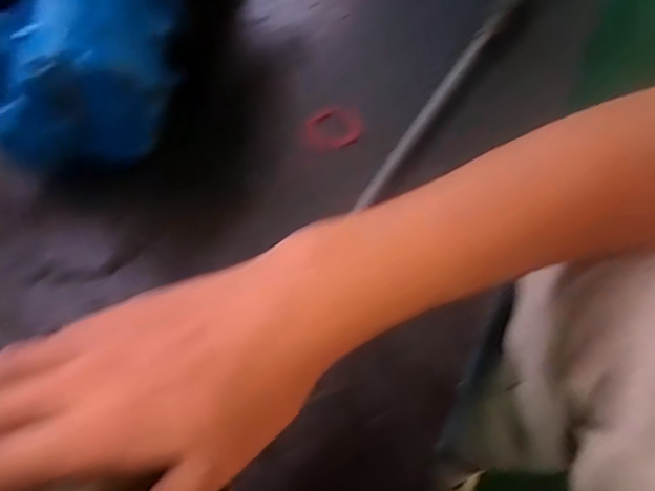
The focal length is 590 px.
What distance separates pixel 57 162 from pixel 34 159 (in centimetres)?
1.8

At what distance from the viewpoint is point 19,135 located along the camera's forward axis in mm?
431

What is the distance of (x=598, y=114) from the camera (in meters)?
0.269

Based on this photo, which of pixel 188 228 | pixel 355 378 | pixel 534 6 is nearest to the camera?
pixel 355 378

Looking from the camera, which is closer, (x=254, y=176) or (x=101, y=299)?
(x=101, y=299)

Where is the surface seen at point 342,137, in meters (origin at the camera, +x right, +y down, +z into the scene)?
(0.013, -0.093, 0.504)

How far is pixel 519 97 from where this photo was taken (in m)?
0.532

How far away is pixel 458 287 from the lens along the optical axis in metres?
0.270

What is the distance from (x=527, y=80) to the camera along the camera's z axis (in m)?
0.537

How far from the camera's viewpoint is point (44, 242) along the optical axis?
0.435 m

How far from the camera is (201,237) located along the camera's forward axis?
466 mm

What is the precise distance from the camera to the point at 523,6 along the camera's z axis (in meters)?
0.544

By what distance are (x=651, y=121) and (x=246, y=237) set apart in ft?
1.000

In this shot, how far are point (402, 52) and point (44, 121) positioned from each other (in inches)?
17.88

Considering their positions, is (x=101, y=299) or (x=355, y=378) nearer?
(x=355, y=378)

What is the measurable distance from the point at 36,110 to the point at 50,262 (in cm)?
10.9

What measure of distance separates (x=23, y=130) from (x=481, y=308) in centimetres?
34.9

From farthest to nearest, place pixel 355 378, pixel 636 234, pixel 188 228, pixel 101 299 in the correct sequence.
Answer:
pixel 188 228
pixel 101 299
pixel 355 378
pixel 636 234

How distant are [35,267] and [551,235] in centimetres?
35.3

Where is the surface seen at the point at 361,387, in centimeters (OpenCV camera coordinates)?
(2.1, 8.9, 36.9)

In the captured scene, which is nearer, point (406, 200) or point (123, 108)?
point (406, 200)

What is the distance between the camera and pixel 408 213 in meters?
0.274

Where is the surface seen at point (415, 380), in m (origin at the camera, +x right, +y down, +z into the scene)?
(0.056, 0.086, 0.372)
